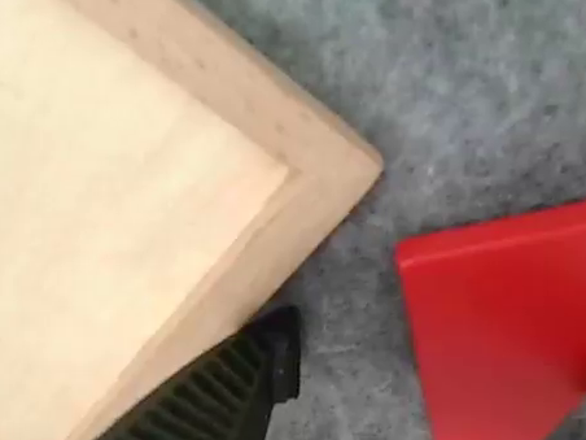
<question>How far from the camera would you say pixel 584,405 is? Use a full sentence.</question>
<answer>The estimated depth of pixel 584,405 from the camera is 0.121 metres.</answer>
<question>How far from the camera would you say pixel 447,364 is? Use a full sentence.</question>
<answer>The estimated depth of pixel 447,364 from the camera is 0.111 metres.</answer>
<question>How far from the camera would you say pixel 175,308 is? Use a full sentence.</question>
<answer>The estimated depth of pixel 175,308 from the camera is 0.116 metres.</answer>
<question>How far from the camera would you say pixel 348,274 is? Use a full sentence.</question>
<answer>The estimated depth of pixel 348,274 from the camera is 0.112 metres.</answer>
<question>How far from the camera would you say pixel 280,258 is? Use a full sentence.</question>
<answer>The estimated depth of pixel 280,258 from the camera is 0.105 metres.</answer>
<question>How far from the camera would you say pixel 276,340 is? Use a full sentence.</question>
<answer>The estimated depth of pixel 276,340 from the camera is 0.110 metres.</answer>
